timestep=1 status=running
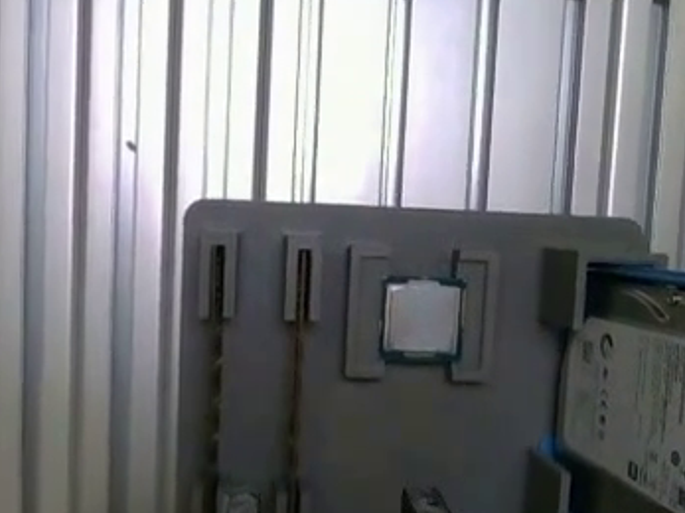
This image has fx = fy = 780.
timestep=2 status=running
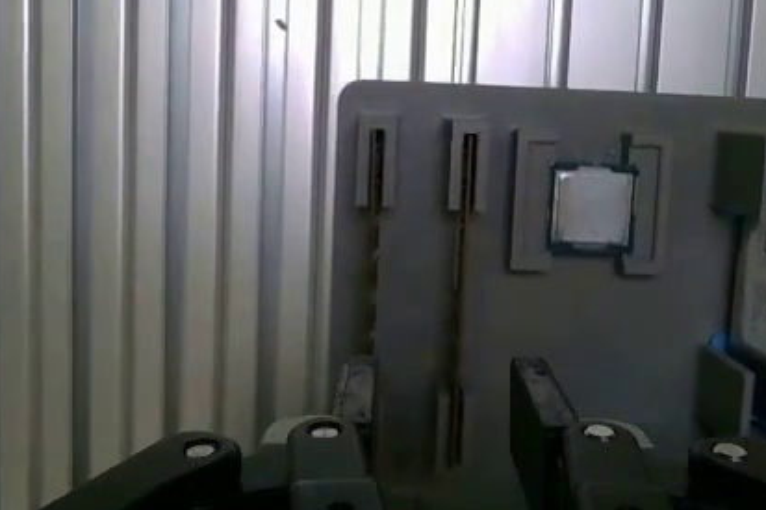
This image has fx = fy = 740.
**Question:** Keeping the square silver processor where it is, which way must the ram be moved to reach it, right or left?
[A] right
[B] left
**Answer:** [A]

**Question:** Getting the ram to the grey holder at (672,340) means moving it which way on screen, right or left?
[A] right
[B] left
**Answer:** [A]

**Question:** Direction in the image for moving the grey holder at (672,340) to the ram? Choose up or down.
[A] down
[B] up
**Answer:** [B]

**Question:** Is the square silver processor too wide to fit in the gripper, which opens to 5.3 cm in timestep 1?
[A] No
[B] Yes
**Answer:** [A]

